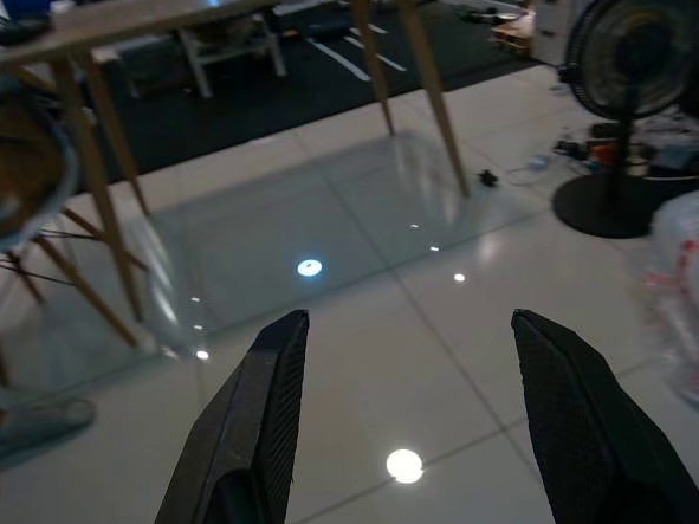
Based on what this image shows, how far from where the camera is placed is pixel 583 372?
0.082 metres

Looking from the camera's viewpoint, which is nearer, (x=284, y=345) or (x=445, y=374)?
(x=284, y=345)

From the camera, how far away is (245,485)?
0.065m

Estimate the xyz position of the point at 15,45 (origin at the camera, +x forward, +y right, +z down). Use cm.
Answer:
(97.1, -66.1, -42.9)

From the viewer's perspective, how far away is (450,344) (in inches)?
42.03

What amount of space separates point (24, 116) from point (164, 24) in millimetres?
375

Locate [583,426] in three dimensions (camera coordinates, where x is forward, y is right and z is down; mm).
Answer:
(74, 37, 26)

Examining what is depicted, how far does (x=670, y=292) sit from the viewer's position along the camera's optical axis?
0.971 meters

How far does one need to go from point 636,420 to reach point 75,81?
1.203 metres

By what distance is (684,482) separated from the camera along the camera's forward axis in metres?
0.066

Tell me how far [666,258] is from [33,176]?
1324mm

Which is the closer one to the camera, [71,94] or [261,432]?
[261,432]

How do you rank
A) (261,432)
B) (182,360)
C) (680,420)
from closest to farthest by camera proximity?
(261,432) < (680,420) < (182,360)

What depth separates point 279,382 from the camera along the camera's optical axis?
0.082 metres

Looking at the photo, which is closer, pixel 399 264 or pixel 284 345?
pixel 284 345

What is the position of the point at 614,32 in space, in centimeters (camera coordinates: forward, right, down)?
(110.0, 61.1, -52.9)

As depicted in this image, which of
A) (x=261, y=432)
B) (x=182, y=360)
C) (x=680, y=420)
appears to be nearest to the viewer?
(x=261, y=432)

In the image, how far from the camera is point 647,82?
1.080 m

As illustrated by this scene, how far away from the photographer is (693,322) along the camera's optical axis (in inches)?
35.34

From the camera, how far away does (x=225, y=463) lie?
67mm

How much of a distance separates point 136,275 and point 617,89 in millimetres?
1394

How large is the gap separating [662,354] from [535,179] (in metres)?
0.743

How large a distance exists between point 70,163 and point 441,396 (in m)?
0.976
